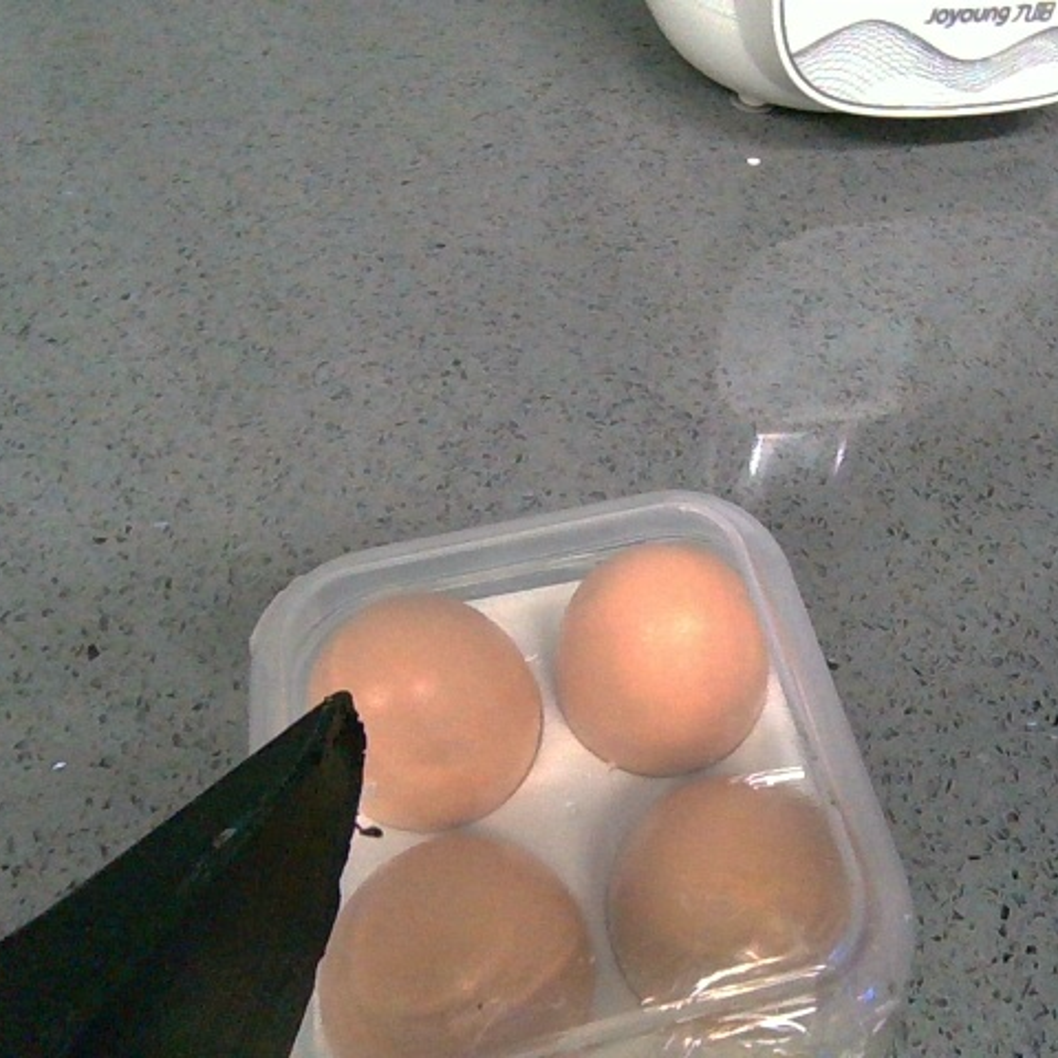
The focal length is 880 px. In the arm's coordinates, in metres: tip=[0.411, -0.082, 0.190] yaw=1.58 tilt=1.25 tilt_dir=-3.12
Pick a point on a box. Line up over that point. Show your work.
Box: pixel (510, 534)
Spot straight below the gripper: (701, 862)
Offset right in the picture ≈ -0.032 m
Offset up in the picture ≈ 0.052 m
Picture right, in the arm's axes = (cos(yaw), sin(yaw)) = (cos(1.58), sin(1.58)) = (-0.009, 1.000)
Picture up, in the arm's axes = (-sin(yaw), cos(yaw)) = (-1.000, -0.009)
Move = offset right × picture right + offset up × picture up = -0.032 × (-0.009, 1.000) + 0.052 × (-1.000, -0.009) = (-0.052, -0.032) m
Goal = tip + move = (0.411, -0.082) + (-0.052, -0.032) = (0.359, -0.114) m
Length of the move = √((-0.052)² + (-0.032)²) = 0.061 m
Lined up already (within 0.02 m)? 0.061 ≥ 0.02, so no
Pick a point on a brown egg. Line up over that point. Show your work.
Brown egg: pixel (662, 655)
Spot straight below the gripper: (701, 862)
Offset right in the picture ≈ -0.006 m
Offset up in the picture ≈ 0.034 m
Picture right, in the arm's axes = (cos(yaw), sin(yaw)) = (cos(1.58), sin(1.58)) = (-0.009, 1.000)
Picture up, in the arm's axes = (-sin(yaw), cos(yaw)) = (-1.000, -0.009)
Move = offset right × picture right + offset up × picture up = -0.006 × (-0.009, 1.000) + 0.034 × (-1.000, -0.009) = (-0.034, -0.006) m
Goal = tip + move = (0.411, -0.082) + (-0.034, -0.006) = (0.377, -0.088) m
Length of the move = √((-0.034)² + (-0.006)²) = 0.035 m
Lined up already (within 0.02 m)? 0.035 ≥ 0.02, so no
